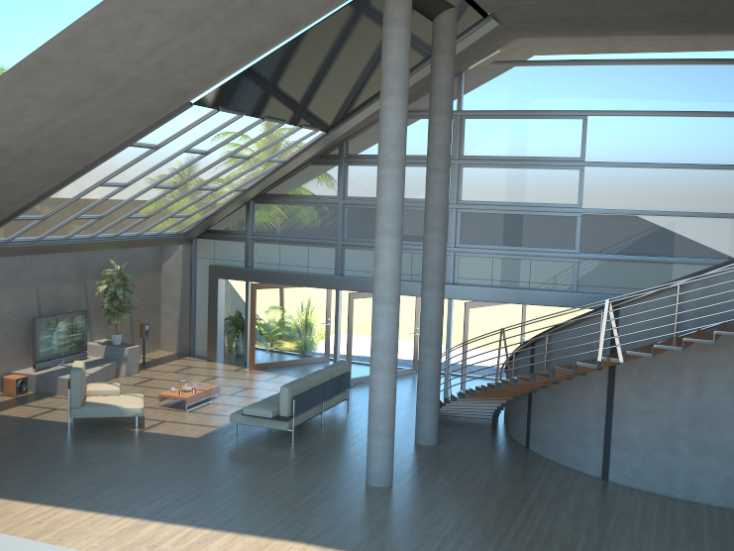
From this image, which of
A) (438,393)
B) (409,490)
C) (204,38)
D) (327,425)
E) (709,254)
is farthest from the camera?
(709,254)

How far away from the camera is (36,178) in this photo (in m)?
12.9

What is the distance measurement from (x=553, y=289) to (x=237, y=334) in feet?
26.8

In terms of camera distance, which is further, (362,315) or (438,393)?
(362,315)

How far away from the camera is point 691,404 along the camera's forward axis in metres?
12.0

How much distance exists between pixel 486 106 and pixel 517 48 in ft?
4.61

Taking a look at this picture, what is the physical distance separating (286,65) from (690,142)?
26.8ft

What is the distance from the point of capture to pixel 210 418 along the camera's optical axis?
15380 millimetres

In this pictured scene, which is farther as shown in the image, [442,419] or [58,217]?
[442,419]

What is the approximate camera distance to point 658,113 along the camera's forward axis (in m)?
16.7

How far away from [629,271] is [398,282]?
690cm

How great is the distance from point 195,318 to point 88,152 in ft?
29.1

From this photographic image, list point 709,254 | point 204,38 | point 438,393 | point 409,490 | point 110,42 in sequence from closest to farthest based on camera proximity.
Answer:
point 110,42, point 204,38, point 409,490, point 438,393, point 709,254

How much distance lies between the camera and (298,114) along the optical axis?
15.4 meters

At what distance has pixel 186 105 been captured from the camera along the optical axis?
41.5 feet

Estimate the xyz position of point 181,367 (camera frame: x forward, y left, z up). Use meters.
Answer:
(19.81, 4.21, -2.08)

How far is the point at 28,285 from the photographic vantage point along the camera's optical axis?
56.5 feet

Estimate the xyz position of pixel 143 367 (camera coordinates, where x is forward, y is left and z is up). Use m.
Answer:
(19.65, 5.05, -2.07)

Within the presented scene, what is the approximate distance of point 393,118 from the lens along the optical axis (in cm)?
1166

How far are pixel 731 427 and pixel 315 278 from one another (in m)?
9.57

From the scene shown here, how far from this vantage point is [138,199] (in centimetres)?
1607

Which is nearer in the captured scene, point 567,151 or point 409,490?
point 409,490

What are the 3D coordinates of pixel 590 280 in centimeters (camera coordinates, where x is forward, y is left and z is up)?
(1724, -436, -11)
